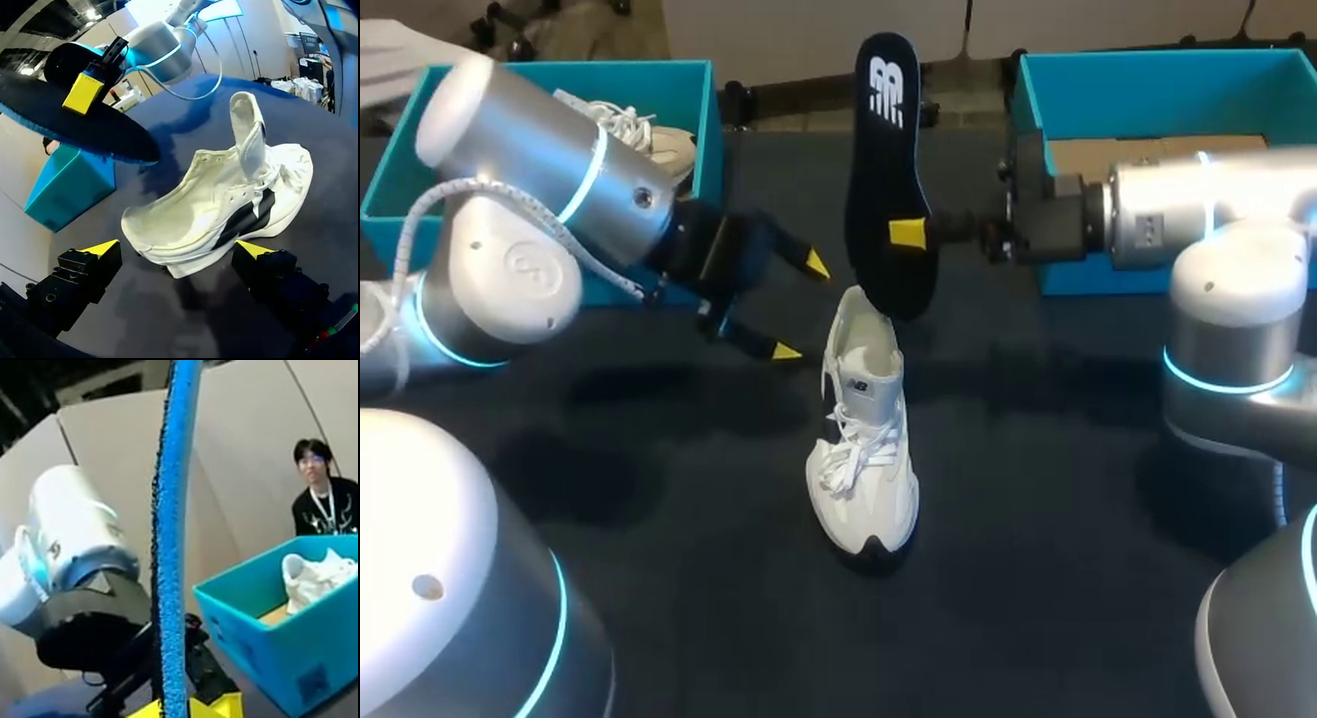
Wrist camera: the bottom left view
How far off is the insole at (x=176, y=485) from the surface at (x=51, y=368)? ~5.49 m
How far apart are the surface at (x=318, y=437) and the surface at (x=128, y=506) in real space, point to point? ~1.24 m
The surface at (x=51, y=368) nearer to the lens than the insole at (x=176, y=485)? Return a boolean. false
